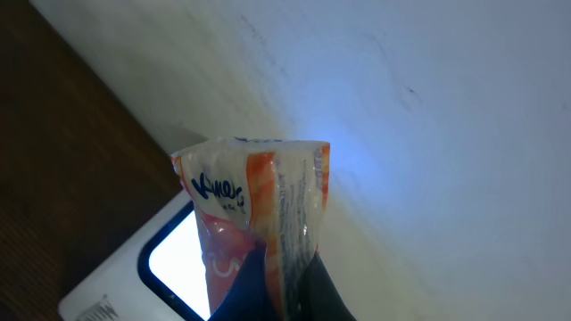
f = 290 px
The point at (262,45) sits 19.7 centimetres from the camera.
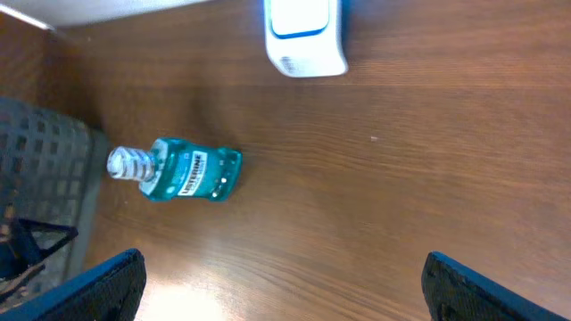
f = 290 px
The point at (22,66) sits 76.8 centimetres from the camera.
